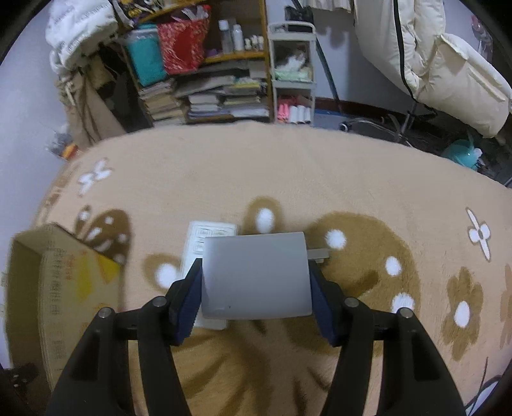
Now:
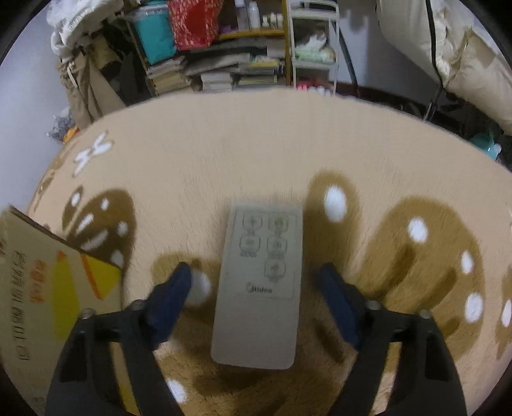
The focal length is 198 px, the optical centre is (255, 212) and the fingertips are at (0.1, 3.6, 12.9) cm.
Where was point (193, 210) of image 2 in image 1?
[176, 224]
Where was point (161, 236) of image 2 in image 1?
[150, 243]
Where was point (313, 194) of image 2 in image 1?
[250, 214]
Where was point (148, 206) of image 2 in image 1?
[141, 222]
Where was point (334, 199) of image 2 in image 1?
[265, 217]
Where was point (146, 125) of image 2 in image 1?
[137, 157]
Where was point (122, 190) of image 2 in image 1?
[121, 210]
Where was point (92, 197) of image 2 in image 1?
[98, 214]
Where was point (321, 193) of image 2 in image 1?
[254, 213]
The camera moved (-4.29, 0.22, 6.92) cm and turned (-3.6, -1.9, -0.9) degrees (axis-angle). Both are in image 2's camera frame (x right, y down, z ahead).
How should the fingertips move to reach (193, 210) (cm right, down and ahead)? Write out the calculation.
In image 1: (176, 224)
Lens distortion: too large to triangulate
Estimated depth ≈ 15.3 cm
Right of the camera = (x - centre x) * depth / focal length = (193 - 255) * 15.3 / 198 = -4.8 cm
Down from the camera = (y - centre y) * depth / focal length = (210 - 212) * 15.3 / 198 = -0.2 cm
From the fingertips = (right, down, depth) - fingertips = (-4.8, -0.2, 15.3) - (0.1, 3.6, 12.9) = (-4.9, -3.8, 2.4) cm
Is that point where the fingertips would close? no
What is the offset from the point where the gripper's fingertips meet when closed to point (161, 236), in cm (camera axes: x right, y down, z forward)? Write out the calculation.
In image 1: (150, 243)
Lens distortion: too large to triangulate
Estimated depth ≈ 14.3 cm
Right of the camera ≈ -7.4 cm
Down from the camera ≈ 1.9 cm
From the fingertips = (right, down, depth) - fingertips = (-7.4, 1.9, 14.3) - (0.1, 3.6, 12.9) = (-7.5, -1.7, 1.4) cm
Is that point where the fingertips would close? no
